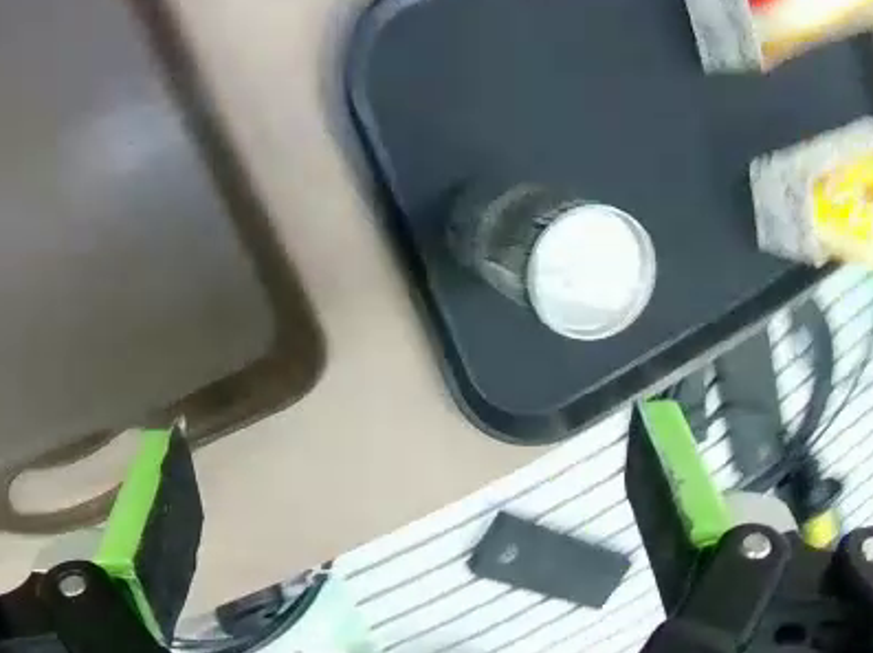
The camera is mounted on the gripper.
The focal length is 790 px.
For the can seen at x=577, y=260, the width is 4.5 cm.
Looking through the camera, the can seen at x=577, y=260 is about 29.3 cm away.
